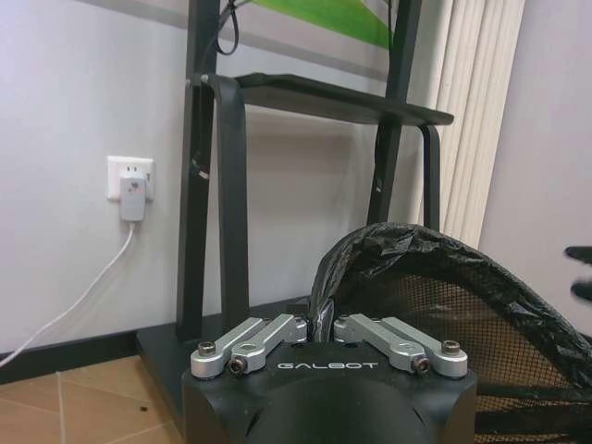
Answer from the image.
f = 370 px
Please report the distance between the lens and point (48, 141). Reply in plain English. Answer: The distance from the camera to point (48, 141) is 24.8 in.
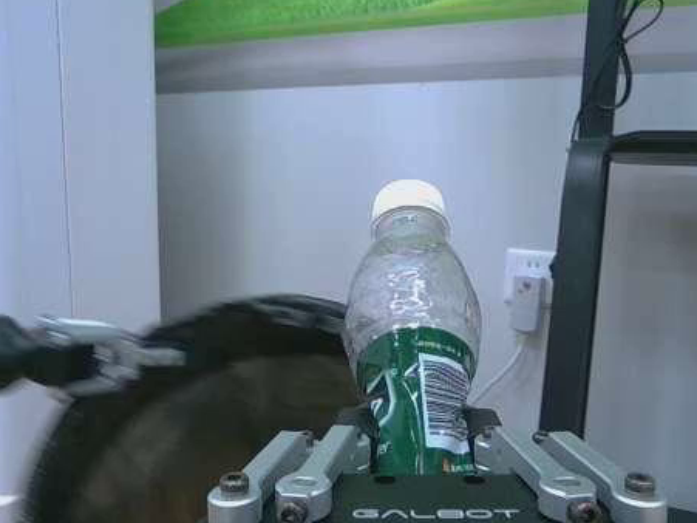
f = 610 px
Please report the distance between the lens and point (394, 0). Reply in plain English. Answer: The distance from the camera to point (394, 0) is 38.4 in.
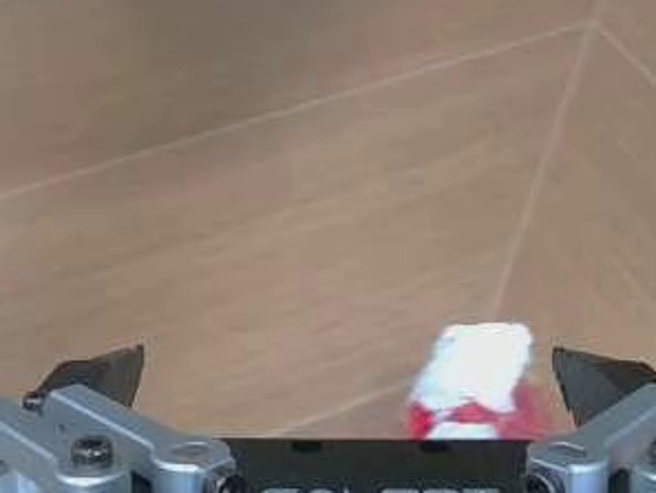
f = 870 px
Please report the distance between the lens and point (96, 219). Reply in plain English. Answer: The distance from the camera to point (96, 219) is 13.6 in.
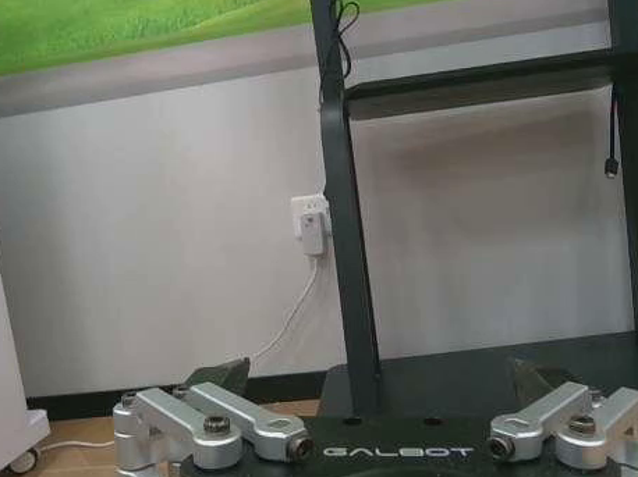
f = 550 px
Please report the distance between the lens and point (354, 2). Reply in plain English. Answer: The distance from the camera to point (354, 2) is 42.3 in.
